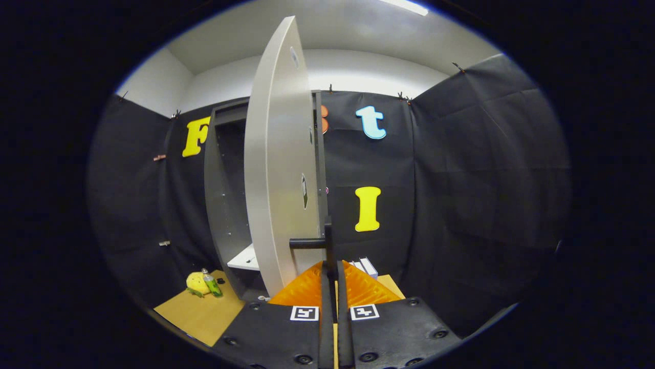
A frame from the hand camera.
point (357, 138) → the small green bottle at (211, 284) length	47.9 in.
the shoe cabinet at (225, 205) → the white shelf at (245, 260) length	9.6 in.
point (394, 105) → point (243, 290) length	59.8 in.
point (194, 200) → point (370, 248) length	47.3 in.
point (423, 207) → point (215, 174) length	44.2 in.
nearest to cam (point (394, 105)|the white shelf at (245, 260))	The white shelf at (245, 260).
